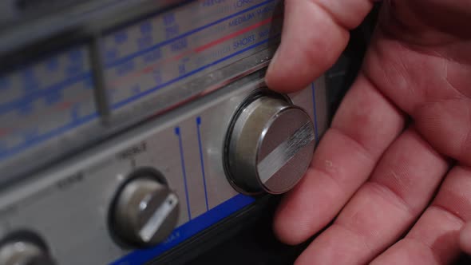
- Find the depth of the radio tuning dial near (268,145). In cm, please.
= 34.7
- Estimate depth: point (280,25). In cm, please.
= 36.2
- Is point (46,81) less than 20 centimeters away from where the picture was taken?
= Nope.
- So how far is point (302,156) from the radio tuning dial near (268,145) (cm)?
= 2.3
- what depth is point (216,139) at
In cm, please.
= 34.7
